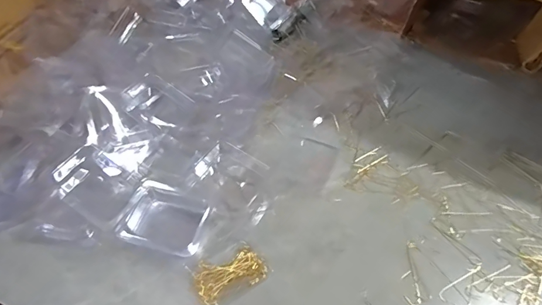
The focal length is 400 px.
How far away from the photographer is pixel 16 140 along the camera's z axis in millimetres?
499

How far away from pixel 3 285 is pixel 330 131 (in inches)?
16.22

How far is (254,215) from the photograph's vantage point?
0.446m

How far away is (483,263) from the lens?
0.413 m

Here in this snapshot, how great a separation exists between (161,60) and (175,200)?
0.685ft

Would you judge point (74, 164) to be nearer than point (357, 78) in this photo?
Yes

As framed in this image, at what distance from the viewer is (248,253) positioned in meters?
0.414

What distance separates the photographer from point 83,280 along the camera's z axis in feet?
1.338

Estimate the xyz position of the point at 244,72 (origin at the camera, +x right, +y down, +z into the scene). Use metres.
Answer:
(-0.039, -0.116, 0.572)

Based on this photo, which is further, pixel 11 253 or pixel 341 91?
pixel 341 91

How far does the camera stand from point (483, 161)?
1.640ft

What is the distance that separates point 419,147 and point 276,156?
184 mm

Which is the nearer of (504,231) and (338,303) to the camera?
(338,303)

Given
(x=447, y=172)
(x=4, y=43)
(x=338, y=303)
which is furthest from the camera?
(x=4, y=43)

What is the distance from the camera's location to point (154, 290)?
40.1 centimetres

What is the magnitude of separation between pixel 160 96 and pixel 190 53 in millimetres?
75

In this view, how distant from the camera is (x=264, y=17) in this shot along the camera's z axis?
638mm

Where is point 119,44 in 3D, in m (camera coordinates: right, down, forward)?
(-0.211, -0.150, 0.548)

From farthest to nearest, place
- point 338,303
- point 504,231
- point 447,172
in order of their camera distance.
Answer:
point 447,172, point 504,231, point 338,303

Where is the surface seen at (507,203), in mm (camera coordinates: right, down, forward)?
(269, 58, 457)

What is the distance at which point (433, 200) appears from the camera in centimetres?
45.9

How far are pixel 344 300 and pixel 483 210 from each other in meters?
0.193

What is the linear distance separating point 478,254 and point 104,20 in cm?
57.5
